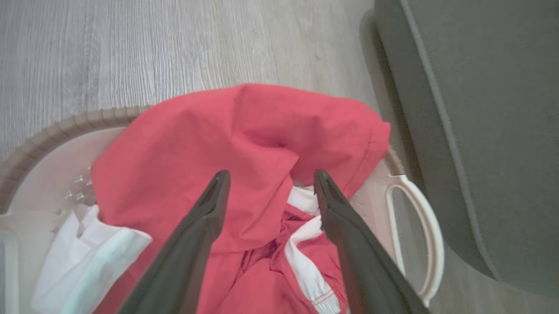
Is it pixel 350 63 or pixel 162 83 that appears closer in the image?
pixel 162 83

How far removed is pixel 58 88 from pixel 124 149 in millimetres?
222

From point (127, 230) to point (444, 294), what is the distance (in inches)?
20.92

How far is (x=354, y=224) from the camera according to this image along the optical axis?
79 mm

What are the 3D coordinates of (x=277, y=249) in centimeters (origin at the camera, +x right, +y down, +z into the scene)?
(-0.1, 9.5, 20.3)

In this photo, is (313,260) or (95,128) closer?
(95,128)

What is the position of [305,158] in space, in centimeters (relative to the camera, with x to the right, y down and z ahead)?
(2.5, 0.8, 19.5)

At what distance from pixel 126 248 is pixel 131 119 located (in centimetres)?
7.6

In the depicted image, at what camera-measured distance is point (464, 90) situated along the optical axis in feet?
0.860

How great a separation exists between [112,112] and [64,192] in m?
0.073

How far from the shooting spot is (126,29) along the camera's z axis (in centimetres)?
29.1

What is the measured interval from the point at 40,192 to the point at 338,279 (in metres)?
0.217

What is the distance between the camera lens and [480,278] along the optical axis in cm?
42.3

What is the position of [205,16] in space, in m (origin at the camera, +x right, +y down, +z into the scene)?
(-0.115, -0.212, 0.335)

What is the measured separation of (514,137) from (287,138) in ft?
0.854

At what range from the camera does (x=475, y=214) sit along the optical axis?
0.885 ft

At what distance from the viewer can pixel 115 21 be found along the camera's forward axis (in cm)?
28.8

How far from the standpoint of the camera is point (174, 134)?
132 mm

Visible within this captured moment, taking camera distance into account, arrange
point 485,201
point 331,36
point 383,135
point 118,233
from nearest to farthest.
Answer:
point 118,233 < point 383,135 < point 485,201 < point 331,36

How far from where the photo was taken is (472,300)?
403mm

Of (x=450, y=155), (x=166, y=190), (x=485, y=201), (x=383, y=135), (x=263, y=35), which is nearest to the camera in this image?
(x=166, y=190)

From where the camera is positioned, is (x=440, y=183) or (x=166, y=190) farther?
(x=440, y=183)

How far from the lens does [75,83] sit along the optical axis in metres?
0.258
